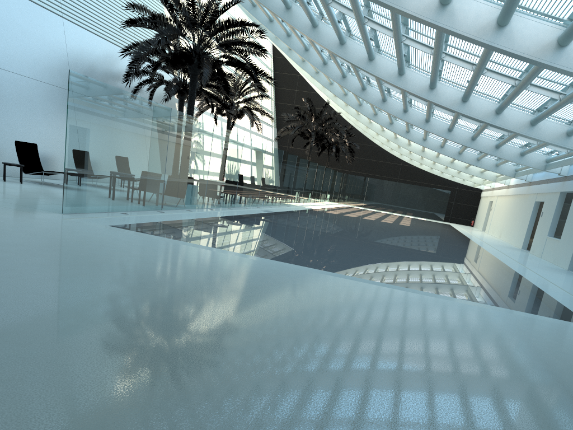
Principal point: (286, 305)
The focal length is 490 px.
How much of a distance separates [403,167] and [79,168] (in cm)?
3769

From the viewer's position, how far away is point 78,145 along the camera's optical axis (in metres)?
9.61

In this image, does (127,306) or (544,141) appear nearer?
(127,306)

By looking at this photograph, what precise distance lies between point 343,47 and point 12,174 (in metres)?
11.0

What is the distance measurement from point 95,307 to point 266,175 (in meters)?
18.2

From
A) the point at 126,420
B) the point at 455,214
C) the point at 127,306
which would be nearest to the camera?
the point at 126,420

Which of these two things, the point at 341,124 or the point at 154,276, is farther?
the point at 341,124

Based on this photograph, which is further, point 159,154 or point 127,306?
point 159,154

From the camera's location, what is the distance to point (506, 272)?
42.3ft

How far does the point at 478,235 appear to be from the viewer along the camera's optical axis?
2863 centimetres

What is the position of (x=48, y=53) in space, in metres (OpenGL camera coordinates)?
(-8.38, 8.88, -17.18)

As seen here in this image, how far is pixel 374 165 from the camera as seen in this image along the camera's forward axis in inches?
1725

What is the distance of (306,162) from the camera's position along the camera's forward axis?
2838 centimetres

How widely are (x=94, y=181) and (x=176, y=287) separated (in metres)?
6.04

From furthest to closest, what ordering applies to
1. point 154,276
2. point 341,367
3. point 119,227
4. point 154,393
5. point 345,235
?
point 345,235 → point 119,227 → point 154,276 → point 341,367 → point 154,393

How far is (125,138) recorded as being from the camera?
11.0m

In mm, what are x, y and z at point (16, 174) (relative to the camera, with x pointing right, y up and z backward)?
(-8756, 4260, -15822)

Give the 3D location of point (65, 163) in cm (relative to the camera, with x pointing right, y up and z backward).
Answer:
(-424, 273, -936)

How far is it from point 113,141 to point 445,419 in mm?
9793

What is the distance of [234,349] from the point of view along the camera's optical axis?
395 centimetres

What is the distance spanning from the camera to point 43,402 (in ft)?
8.77

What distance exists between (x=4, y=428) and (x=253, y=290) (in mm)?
3873

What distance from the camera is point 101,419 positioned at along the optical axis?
2604mm
